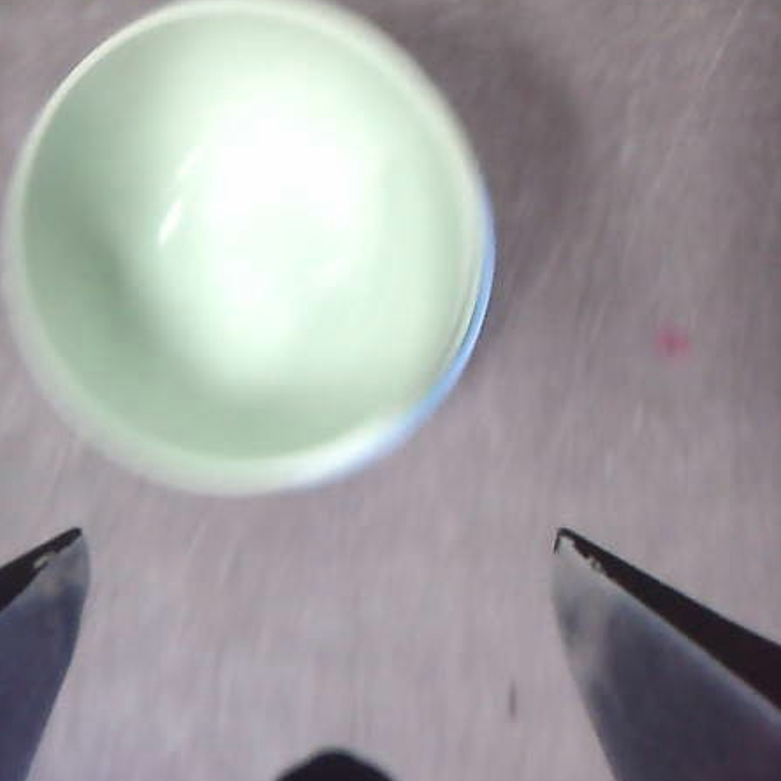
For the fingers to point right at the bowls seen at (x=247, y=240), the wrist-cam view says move up.
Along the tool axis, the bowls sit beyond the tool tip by 7.4 in.
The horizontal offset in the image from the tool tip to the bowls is 1.1 in to the left.
